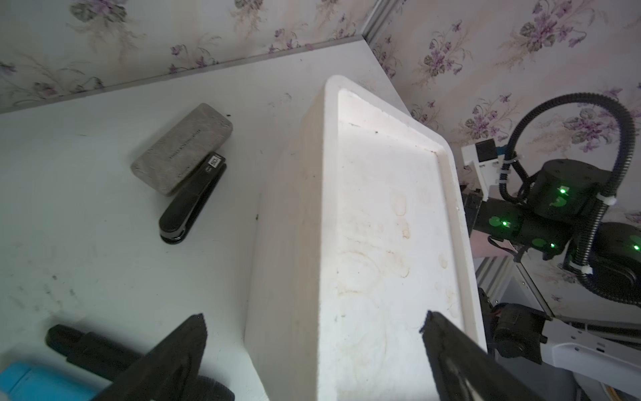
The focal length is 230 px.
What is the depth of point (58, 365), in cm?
27.4
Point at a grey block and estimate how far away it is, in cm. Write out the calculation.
Pixel: (168, 162)
Edges: (146, 182), (219, 113)
Span in pixels = √((219 − 146)² + (182 − 113)²) = 100 px
Actual span ≈ 15.9 cm
Depth = focal length × actual span / span in pixels = 230 × 15.9 / 100 = 36.6 cm
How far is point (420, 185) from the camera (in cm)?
25.8
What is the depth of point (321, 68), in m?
0.591
